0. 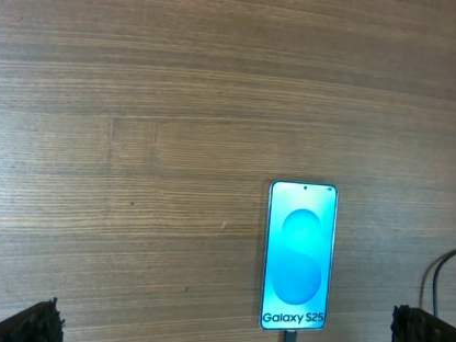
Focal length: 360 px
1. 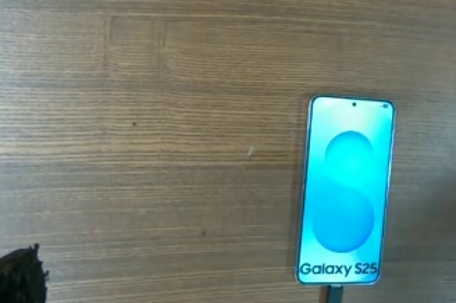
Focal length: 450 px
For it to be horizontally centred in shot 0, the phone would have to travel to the left.
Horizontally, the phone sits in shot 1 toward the right.
